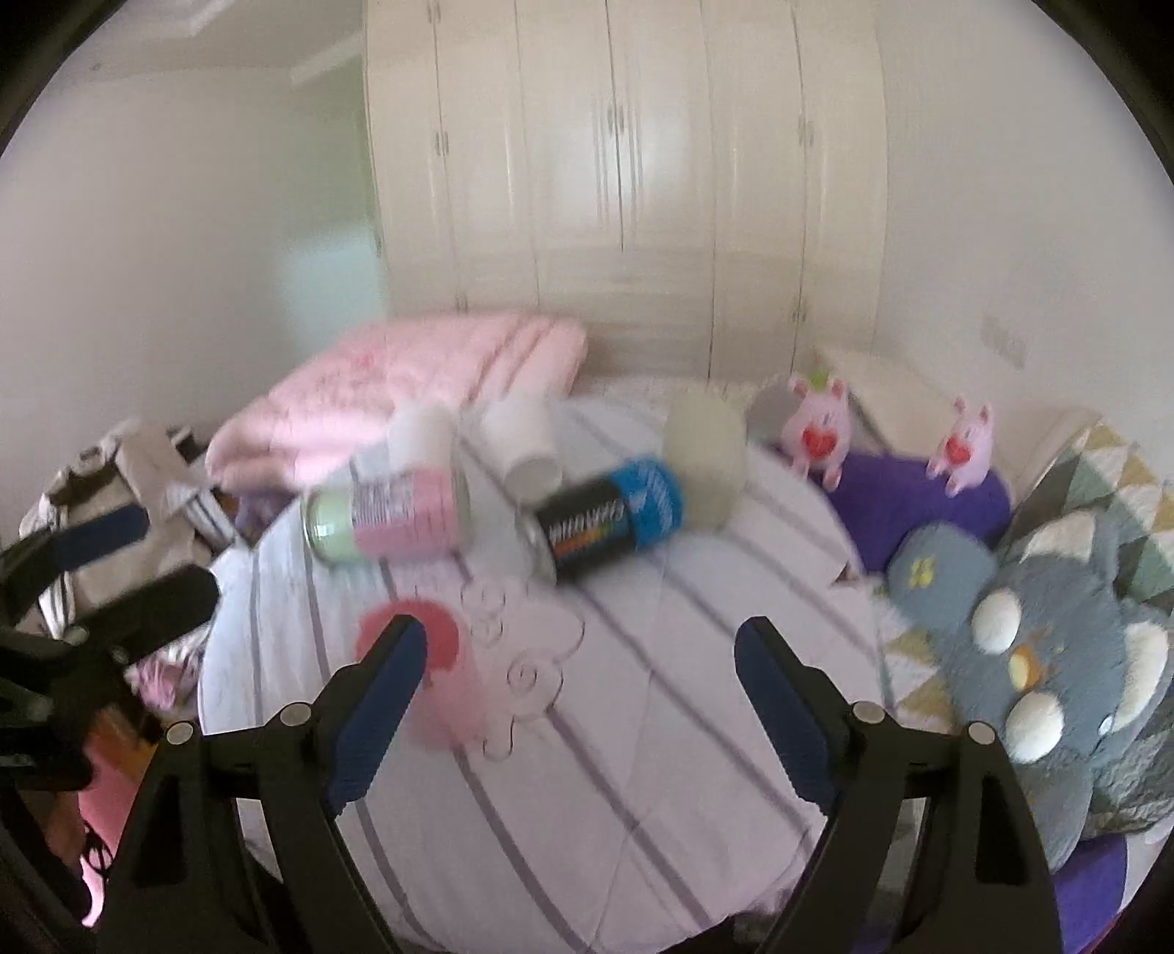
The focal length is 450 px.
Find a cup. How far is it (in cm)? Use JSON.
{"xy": [519, 442], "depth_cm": 38.7}
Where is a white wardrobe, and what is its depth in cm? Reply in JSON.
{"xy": [646, 170], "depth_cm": 149.7}
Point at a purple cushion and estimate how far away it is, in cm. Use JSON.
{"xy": [882, 498], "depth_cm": 62.6}
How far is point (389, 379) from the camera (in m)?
1.136
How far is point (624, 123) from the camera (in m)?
1.376
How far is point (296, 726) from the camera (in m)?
0.064
